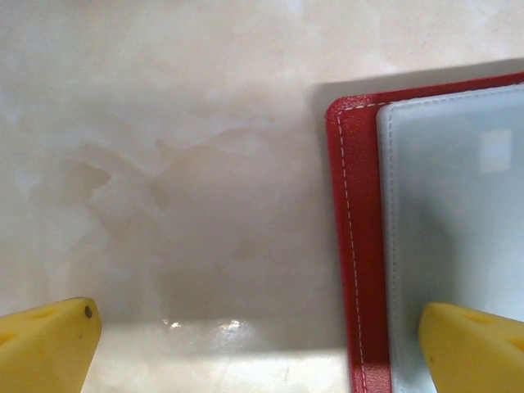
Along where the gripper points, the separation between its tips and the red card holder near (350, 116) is 2.0 cm.
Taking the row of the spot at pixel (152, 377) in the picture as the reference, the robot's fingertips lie above it.
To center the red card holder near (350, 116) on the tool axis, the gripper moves 2.5 cm right and 5.4 cm up.
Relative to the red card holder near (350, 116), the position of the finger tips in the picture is lower.
